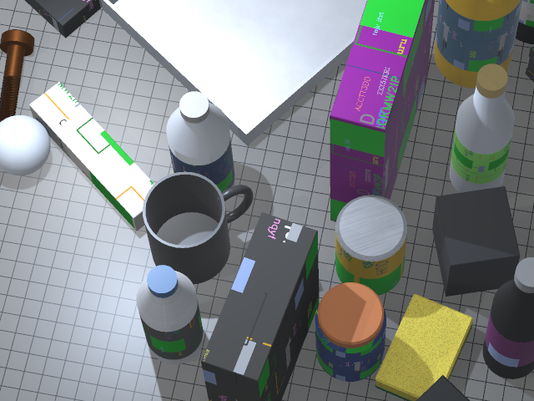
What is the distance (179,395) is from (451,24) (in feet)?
1.60

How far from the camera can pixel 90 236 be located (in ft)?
6.83

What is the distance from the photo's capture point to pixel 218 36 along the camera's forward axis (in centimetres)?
217.2

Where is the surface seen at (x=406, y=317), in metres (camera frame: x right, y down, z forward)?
(0.147, 0.123, 2.004)

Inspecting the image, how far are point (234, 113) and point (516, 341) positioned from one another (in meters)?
0.44

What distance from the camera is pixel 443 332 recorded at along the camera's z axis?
1996 mm

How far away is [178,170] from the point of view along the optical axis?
6.633 feet

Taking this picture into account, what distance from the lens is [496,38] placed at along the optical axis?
80.26 inches

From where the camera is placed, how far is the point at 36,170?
82.28 inches

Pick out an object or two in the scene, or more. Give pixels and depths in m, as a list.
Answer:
- can (370, 243): 1.948 m
- bolt (13, 68): 2.135 m

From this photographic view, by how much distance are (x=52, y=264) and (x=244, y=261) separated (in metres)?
0.31

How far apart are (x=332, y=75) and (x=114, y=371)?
421mm

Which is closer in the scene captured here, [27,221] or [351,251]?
[351,251]

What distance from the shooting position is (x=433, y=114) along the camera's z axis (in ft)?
6.98

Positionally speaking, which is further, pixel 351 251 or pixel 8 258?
pixel 8 258

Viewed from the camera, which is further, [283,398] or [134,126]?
[134,126]

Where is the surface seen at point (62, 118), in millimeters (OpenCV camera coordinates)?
(-225, -91, 2098)

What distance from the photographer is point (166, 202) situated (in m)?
2.04
